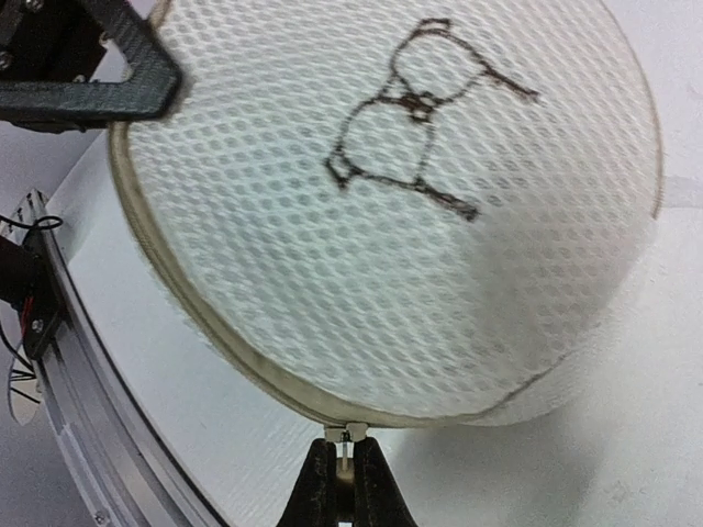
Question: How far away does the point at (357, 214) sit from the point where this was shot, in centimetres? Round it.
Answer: 9 cm

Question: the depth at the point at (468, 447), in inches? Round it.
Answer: 6 in

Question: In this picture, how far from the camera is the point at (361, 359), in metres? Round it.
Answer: 0.08 m

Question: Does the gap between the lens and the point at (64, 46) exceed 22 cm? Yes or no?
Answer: no

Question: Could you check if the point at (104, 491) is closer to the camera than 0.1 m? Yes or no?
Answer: no

